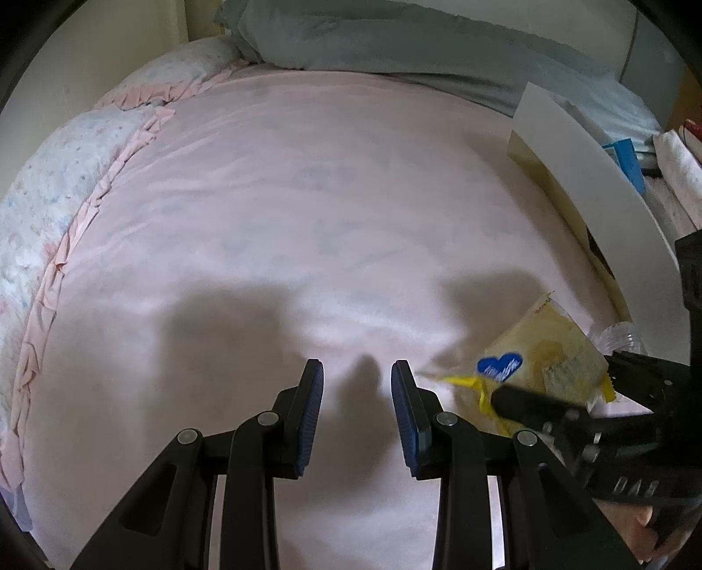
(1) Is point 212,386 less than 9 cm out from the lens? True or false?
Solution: False
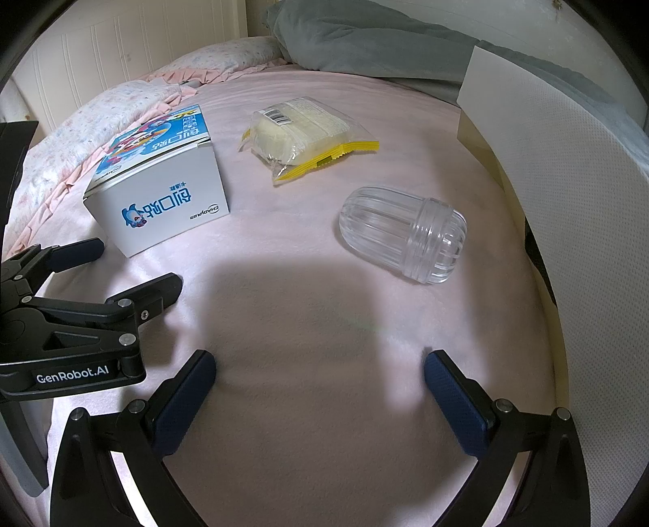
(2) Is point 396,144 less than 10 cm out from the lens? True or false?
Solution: False
